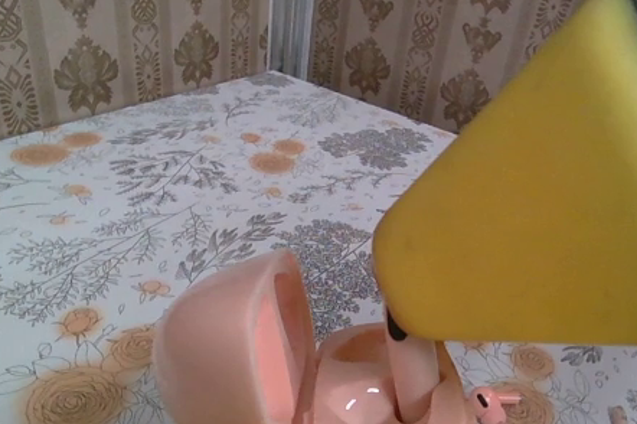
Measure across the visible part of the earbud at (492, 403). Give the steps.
Physical size ~ 2.0 cm
Endpoints: (473, 390), (505, 413)
Size in pixels = sqrt((505 - 473)**2 + (413 - 390)**2) = 39 px
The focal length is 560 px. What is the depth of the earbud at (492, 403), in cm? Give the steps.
Distance = focal length * physical size / size in pixels = 560 * 2.0 / 39 = 28.7 cm
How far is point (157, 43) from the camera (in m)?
0.59
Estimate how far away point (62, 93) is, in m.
0.52
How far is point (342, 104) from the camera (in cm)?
65.3
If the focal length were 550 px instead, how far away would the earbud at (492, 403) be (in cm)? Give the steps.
Distance = focal length * physical size / size in pixels = 550 * 2.0 / 39 = 28.2 cm
